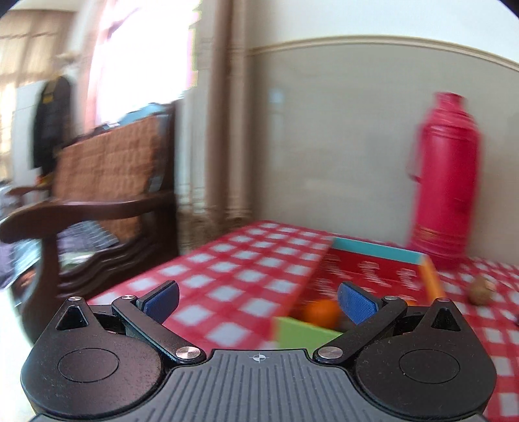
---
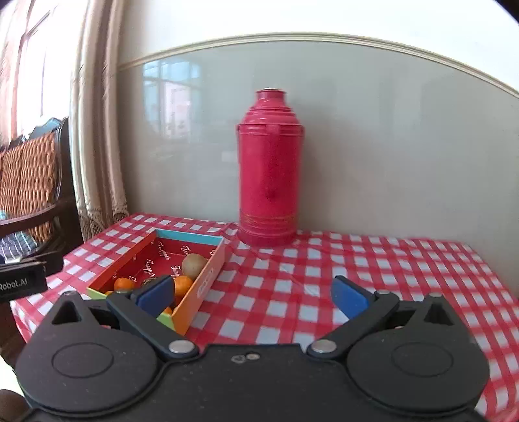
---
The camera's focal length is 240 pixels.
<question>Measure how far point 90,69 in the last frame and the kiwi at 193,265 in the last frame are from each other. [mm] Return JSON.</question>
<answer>{"value_mm": 729}</answer>
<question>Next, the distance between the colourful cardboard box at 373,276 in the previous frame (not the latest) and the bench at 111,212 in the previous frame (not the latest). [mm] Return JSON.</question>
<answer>{"value_mm": 614}</answer>
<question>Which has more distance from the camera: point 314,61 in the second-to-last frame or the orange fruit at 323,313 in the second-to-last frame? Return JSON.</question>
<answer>{"value": "point 314,61 in the second-to-last frame"}</answer>
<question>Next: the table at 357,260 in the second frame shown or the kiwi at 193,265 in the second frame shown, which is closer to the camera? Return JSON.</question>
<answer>{"value": "kiwi"}</answer>
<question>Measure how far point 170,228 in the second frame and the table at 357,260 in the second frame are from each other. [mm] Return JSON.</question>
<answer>{"value_mm": 494}</answer>
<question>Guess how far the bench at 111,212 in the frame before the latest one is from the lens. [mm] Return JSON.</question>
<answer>{"value_mm": 546}</answer>
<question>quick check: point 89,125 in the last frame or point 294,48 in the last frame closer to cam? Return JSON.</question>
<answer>{"value": "point 294,48 in the last frame"}</answer>
